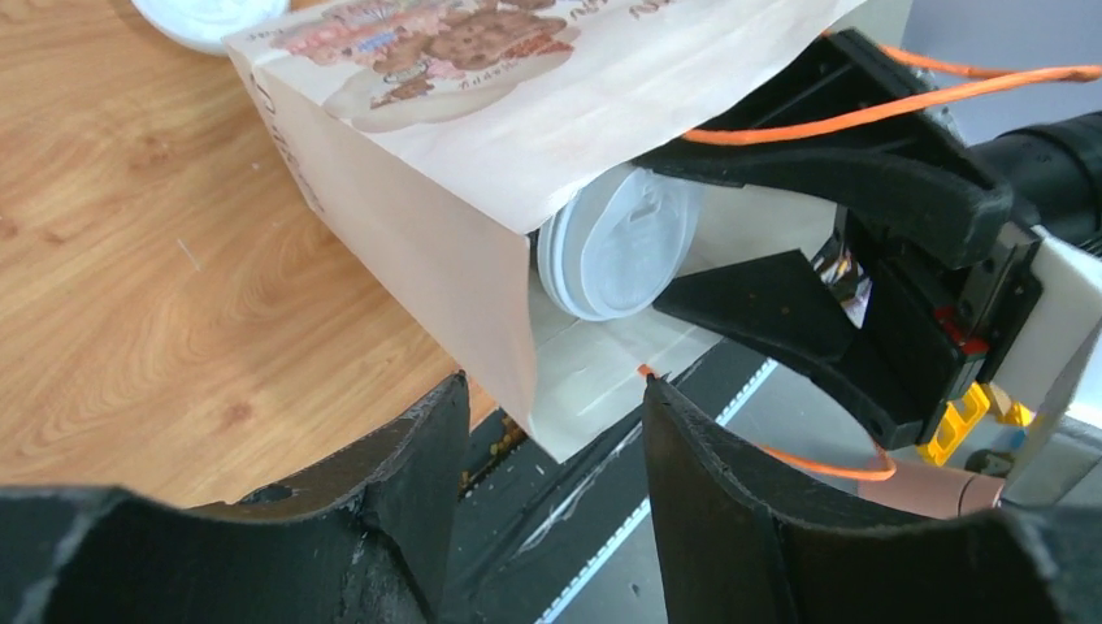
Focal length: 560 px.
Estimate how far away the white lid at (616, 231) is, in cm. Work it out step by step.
True size ~ 6.8 cm
Opposite edges: (592, 320), (635, 167)
Size in pixels = sqrt((635 - 592)**2 + (320 - 167)**2) = 159 px
Distance from the camera = focal length * true size / size in pixels = 560 * 6.8 / 159 = 23.9 cm
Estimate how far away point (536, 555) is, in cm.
44.2
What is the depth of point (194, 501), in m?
0.348
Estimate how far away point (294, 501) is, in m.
0.067
